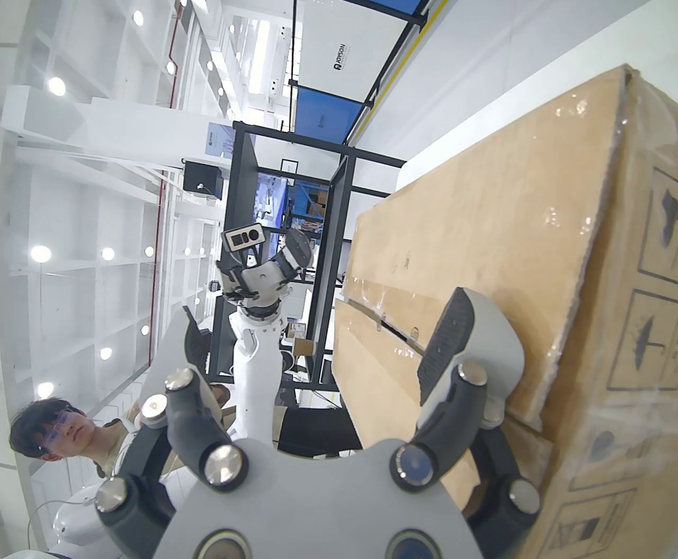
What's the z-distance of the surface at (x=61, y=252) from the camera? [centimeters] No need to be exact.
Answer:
314 centimeters
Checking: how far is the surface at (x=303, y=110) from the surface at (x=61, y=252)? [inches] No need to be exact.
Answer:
139 inches
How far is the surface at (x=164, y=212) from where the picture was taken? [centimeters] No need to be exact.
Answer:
444 centimeters
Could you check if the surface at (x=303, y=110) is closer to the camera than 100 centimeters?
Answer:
No
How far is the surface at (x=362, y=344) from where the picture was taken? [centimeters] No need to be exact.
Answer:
26 centimeters
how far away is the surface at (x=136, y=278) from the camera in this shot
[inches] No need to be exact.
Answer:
169 inches
